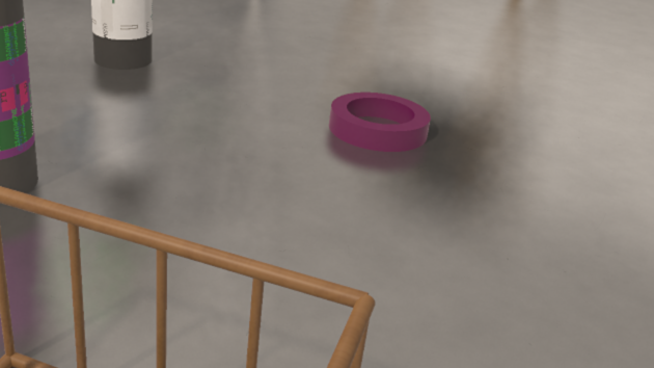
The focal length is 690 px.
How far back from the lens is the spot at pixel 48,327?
44.1 cm or so.
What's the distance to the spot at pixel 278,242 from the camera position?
Maybe 56.1 cm.
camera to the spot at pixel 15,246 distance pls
I'd estimate 51.2 cm.
